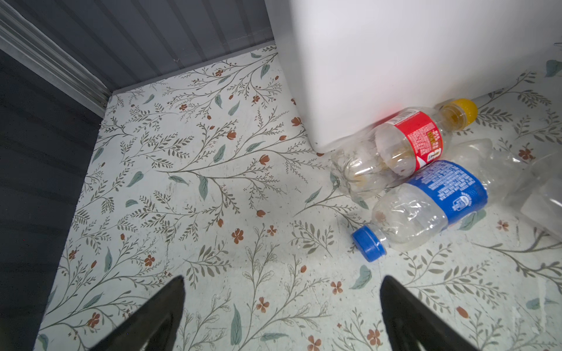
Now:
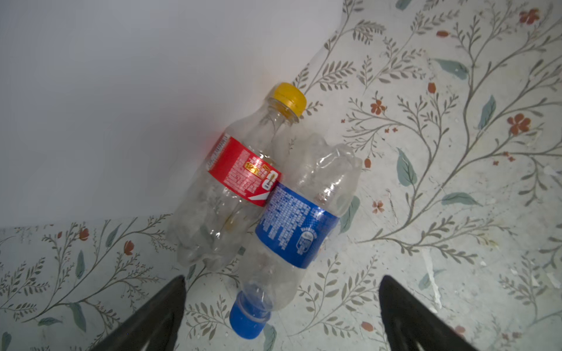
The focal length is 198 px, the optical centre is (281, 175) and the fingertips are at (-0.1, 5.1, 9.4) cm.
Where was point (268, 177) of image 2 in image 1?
[435, 151]
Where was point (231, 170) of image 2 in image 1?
[416, 131]
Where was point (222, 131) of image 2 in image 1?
[402, 108]
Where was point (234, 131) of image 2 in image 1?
[420, 110]
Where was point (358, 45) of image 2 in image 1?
[520, 105]
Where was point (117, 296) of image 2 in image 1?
[240, 187]
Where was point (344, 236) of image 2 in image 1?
[462, 234]
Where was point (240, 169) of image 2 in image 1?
[423, 133]
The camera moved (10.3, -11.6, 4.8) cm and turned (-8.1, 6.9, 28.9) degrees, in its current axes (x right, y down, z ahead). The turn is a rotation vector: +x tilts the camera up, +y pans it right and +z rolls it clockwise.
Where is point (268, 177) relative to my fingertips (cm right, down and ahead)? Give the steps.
Same point in image 1: (435, 151)
Lens distortion: small
Without the rotation = (435, 151) rotated by (8.1, -6.9, -28.9) degrees = (372, 61)
Parallax in y = 61 − 177 = -116 px
Pixels from centre = 61 − 175 = -114 px
Depth = (focal length × move down − pixels from centre × move ahead) ÷ parallax = (198 × (-11.6) − (-114) × 4.8) ÷ (-116) = (-2296.8 − (-547.2)) ÷ (-116) = -1749.6 ÷ (-116) = 15.1 cm
Right of the camera = (x − centre x) × depth ÷ focal length = (268 − 281) × 15.1 ÷ 198 = -1.0 cm
Down from the camera = (y − centre y) × depth ÷ focal length = (177 − 175) × 15.1 ÷ 198 = 0.2 cm
From the fingertips = (right, down, depth) − fingertips = (-1.0, 0.2, 15.1) − (-0.1, 5.1, 9.4) = (-0.9, -4.9, 5.7) cm
If I closed now, would that point be between the fingertips? no
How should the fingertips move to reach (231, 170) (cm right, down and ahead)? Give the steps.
Same point in image 1: (416, 131)
Lens distortion: small
Without the rotation = (416, 131) rotated by (8.1, -6.9, -28.9) degrees = (348, 50)
Parallax in y = 50 − 170 = -120 px
Pixels from centre = 50 − 175 = -125 px
Depth = (focal length × move down − pixels from centre × move ahead) ÷ parallax = (198 × (-11.6) − (-125) × 4.8) ÷ (-120) = (-2296.8 − (-600)) ÷ (-120) = -1696.8 ÷ (-120) = 14.1 cm
Right of the camera = (x − centre x) × depth ÷ focal length = (231 − 281) × 14.1 ÷ 198 = -3.6 cm
Down from the camera = (y − centre y) × depth ÷ focal length = (170 − 175) × 14.1 ÷ 198 = -0.4 cm
From the fingertips = (right, down, depth) − fingertips = (-3.6, -0.4, 14.1) − (-0.1, 5.1, 9.4) = (-3.5, -5.5, 4.7) cm
If I closed now, would that point be between the fingertips? no
